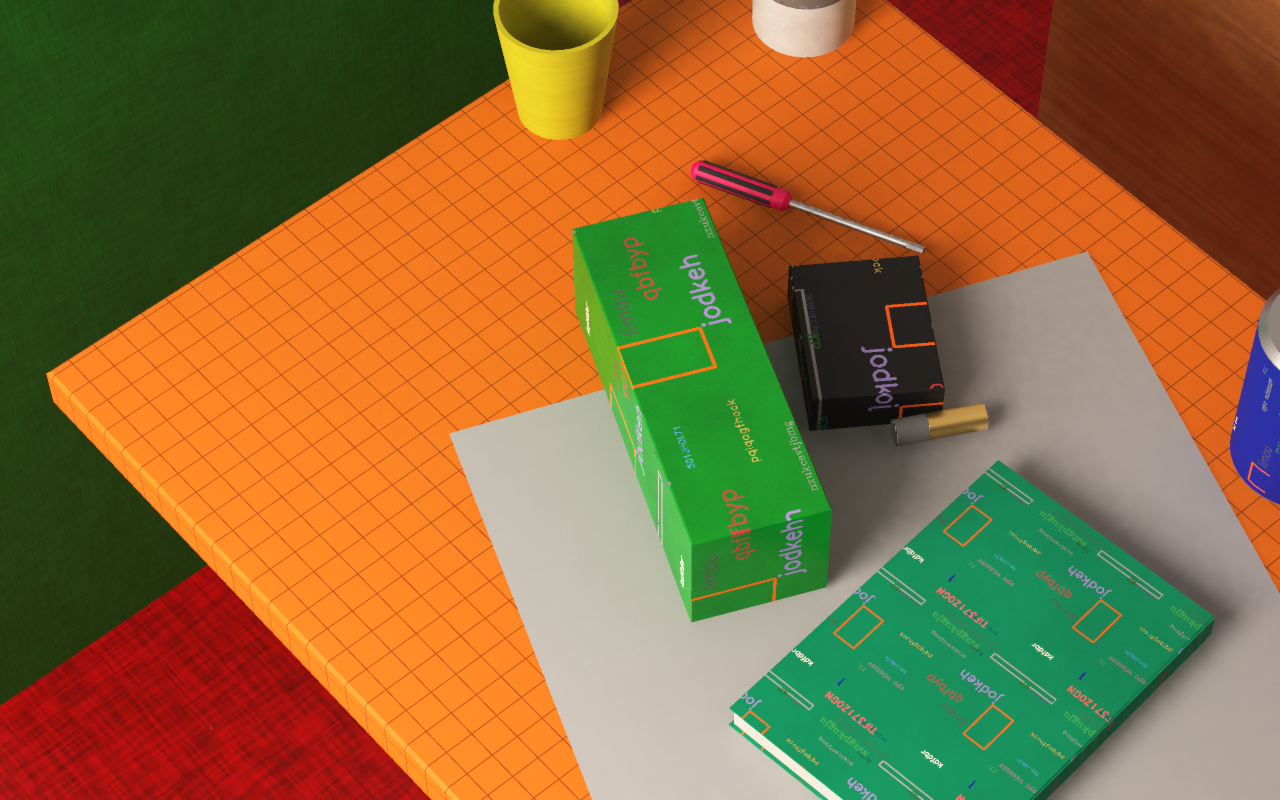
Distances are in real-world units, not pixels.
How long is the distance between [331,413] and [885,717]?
348 mm

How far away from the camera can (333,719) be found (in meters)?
2.330

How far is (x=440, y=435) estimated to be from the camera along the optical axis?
1692 millimetres

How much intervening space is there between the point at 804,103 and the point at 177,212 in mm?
491

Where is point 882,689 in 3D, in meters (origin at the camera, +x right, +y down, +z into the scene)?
(0.120, 0.143, 1.577)

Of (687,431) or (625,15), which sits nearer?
(687,431)

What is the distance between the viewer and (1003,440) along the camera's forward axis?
1.687 meters

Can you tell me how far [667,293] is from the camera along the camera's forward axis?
5.434 ft

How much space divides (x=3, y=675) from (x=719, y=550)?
0.904m

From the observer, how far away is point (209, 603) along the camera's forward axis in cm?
239.1

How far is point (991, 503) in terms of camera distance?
5.390 feet

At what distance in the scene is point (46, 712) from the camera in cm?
233.6

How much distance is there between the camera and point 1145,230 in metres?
1.772

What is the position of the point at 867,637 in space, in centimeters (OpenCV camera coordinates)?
(11.3, 11.8, 159.5)

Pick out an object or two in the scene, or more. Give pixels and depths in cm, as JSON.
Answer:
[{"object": "screwdriver", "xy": [779, 199], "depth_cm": 177.3}, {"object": "cup", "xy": [557, 61], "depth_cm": 174.9}]

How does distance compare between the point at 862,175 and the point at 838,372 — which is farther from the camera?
the point at 862,175

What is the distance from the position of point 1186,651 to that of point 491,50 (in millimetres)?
834

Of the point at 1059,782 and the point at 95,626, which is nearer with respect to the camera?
the point at 1059,782
